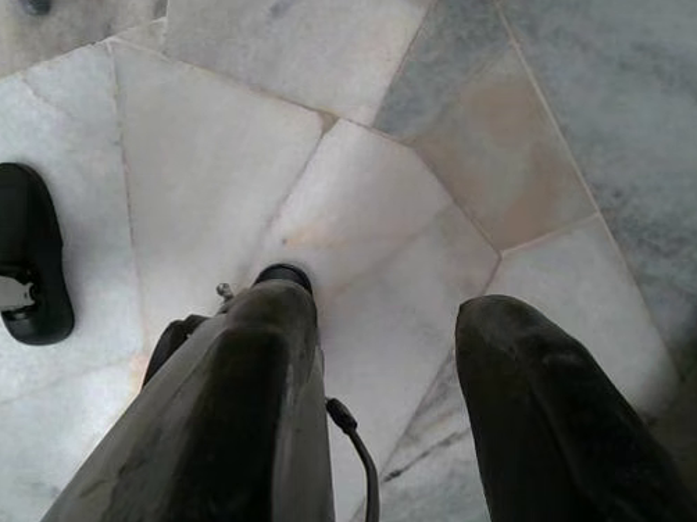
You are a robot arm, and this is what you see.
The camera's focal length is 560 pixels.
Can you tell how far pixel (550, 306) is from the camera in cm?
The photo places pixel (550, 306) at a depth of 64.4 cm.
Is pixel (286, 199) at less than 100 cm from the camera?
yes
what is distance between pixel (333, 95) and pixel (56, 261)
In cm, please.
The direct distance between pixel (333, 95) and pixel (56, 261) works out to 35.5 cm.
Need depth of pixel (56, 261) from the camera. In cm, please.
Relative to the camera, pixel (56, 261) sits at a depth of 61.1 cm.
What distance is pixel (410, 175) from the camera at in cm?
Seen from the camera, pixel (410, 175) lies at a depth of 62.4 cm.
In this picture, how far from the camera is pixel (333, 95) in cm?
The photo places pixel (333, 95) at a depth of 60.8 cm.
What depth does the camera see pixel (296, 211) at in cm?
The scene depth at pixel (296, 211) is 62.3 cm.
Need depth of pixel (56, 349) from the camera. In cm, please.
From the look of it, pixel (56, 349) is 63.3 cm from the camera.
